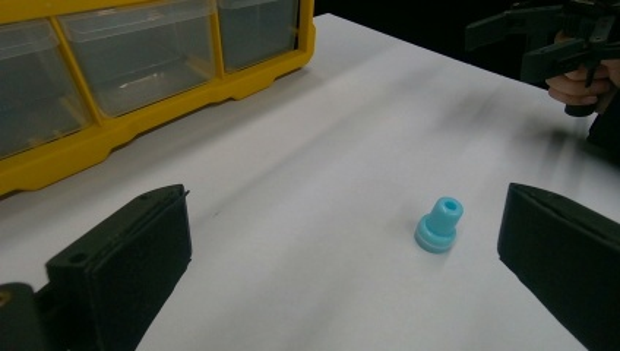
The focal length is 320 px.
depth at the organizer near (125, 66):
0.247 meters
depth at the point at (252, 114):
0.325 meters
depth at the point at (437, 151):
0.311 meters
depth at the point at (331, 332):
0.178 meters
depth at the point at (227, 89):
0.322 meters
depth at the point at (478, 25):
0.308 meters
